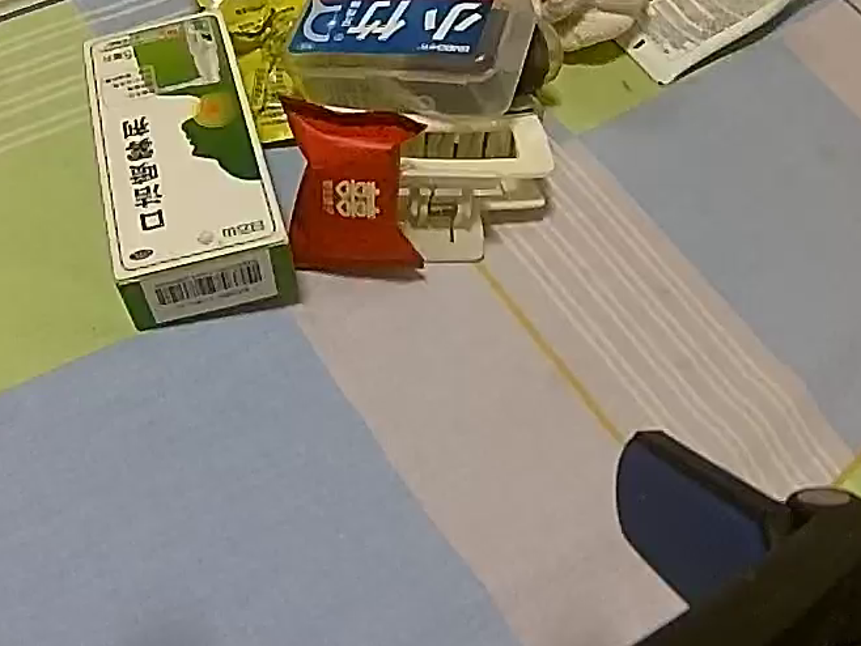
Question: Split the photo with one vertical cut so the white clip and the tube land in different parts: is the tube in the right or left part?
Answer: right

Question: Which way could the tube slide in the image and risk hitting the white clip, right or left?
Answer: left

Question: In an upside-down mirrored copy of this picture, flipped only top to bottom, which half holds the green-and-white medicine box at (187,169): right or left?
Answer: left

